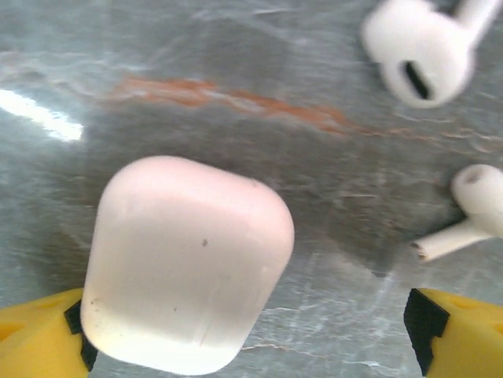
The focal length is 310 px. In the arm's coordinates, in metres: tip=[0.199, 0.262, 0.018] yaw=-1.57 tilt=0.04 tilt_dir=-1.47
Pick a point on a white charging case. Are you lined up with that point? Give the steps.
White charging case: pixel (185, 264)
Going straight down, the gripper lands at: (255, 302)
Gap right in the picture ~ -0.016 m
Gap up in the picture ~ 0.029 m
Picture right, in the arm's axes = (cos(yaw), sin(yaw)) = (cos(-1.57), sin(-1.57)) = (0.001, -1.000)
Picture up, in the arm's axes = (-sin(yaw), cos(yaw)) = (1.000, 0.001)
Move = gap right * picture right + gap up * picture up = -0.016 * (0.001, -1.000) + 0.029 * (1.000, 0.001) = (0.029, 0.016) m
New position = tip + move = (0.199, 0.262) + (0.029, 0.016) = (0.228, 0.278) m
Distance to move = sqrt(0.029**2 + 0.016**2) = 0.033 m
Lined up (within 0.02 m)? 0.033 >= 0.02, so no
